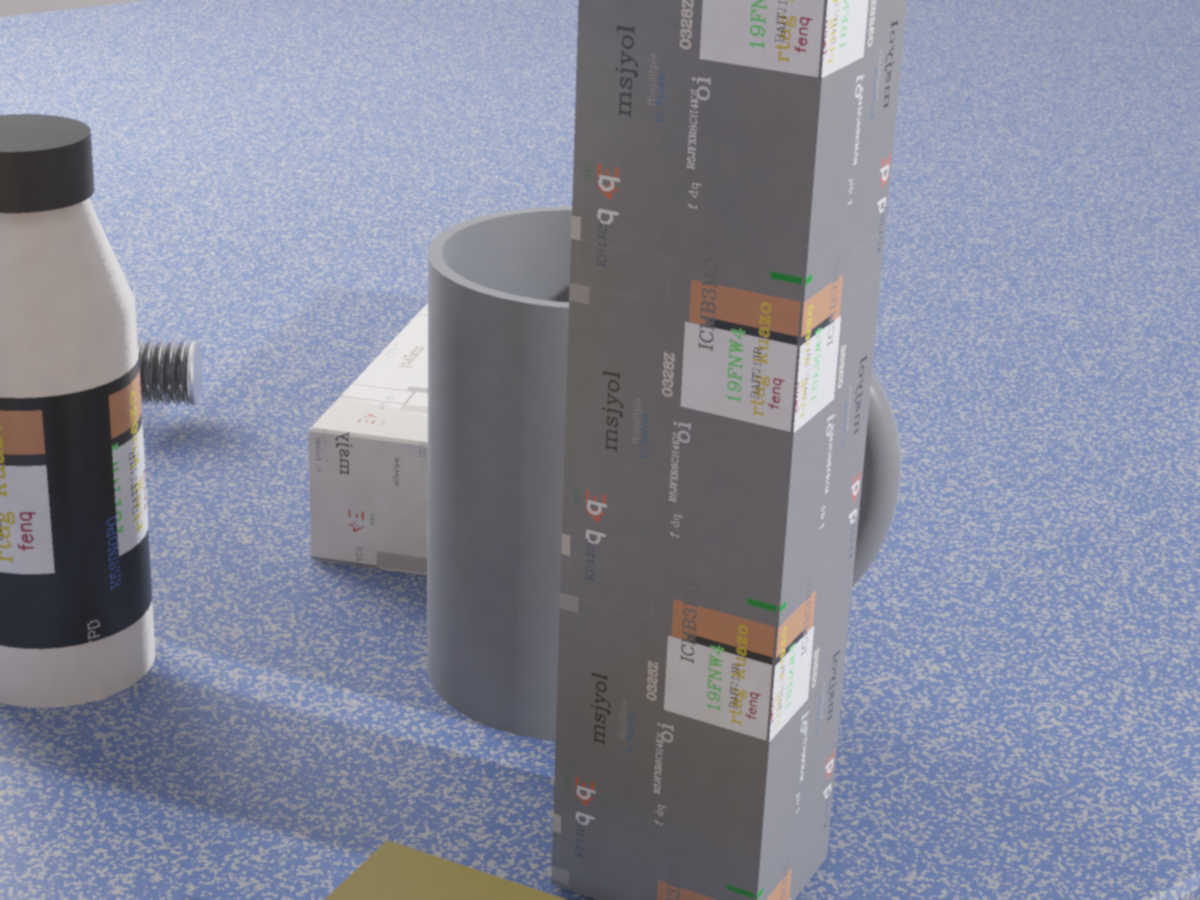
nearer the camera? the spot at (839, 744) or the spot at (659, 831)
spot at (659, 831)
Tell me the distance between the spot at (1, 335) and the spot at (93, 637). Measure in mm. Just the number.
74
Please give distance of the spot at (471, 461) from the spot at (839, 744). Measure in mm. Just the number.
104
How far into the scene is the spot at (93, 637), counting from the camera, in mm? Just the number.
466
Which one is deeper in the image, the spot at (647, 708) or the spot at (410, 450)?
spot at (410, 450)
